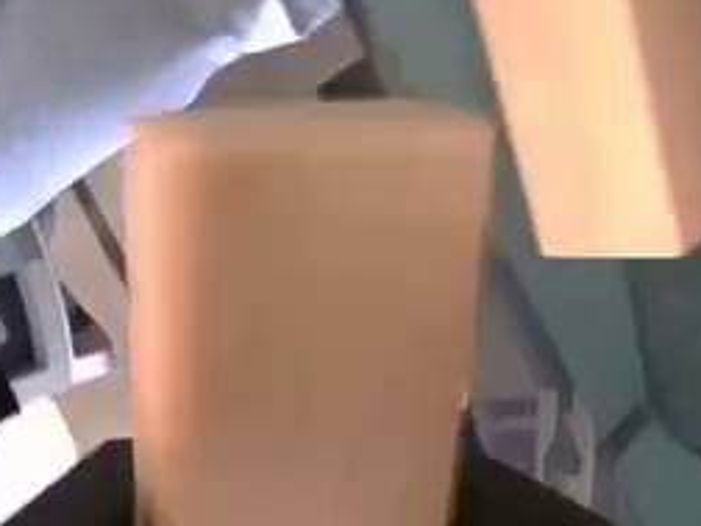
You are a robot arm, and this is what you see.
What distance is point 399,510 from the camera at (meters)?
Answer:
0.089 meters
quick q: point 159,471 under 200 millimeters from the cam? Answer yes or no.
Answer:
Yes
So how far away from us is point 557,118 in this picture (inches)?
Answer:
6.8 inches
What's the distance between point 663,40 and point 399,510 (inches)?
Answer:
4.1 inches
